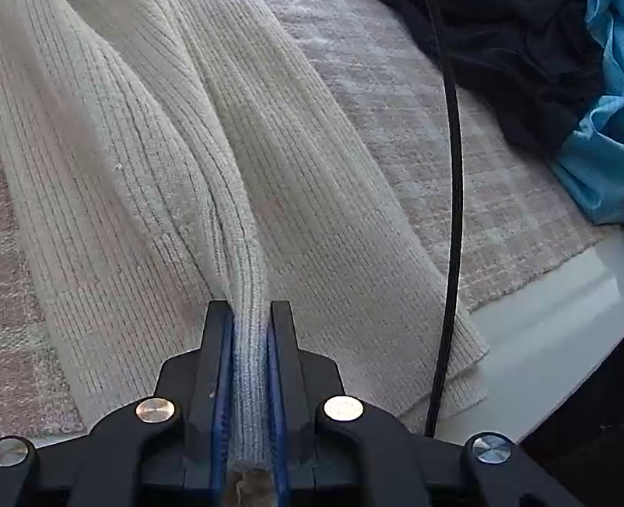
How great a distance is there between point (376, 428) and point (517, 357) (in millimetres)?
178

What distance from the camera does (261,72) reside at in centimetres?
21.2

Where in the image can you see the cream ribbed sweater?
(134, 97)

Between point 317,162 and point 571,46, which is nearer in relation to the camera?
point 317,162

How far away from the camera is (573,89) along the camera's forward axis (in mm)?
316

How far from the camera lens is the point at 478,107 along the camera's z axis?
32.7 cm

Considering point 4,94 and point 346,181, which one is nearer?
point 4,94

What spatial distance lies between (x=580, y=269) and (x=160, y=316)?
0.276 m

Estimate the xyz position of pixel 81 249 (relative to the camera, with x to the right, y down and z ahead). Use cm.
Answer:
(-7.2, 0.0, 13.9)

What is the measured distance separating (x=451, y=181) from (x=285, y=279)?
136 mm

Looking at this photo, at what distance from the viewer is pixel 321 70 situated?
0.864ft

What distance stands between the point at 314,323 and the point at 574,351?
7.02 inches

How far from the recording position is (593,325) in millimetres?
272

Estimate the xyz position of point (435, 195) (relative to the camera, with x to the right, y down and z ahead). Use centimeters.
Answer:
(6.7, -3.0, 25.5)

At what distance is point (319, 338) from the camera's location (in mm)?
169

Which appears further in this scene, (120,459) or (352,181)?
(352,181)

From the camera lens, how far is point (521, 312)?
0.801 ft

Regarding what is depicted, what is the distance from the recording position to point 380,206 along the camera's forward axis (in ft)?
0.669
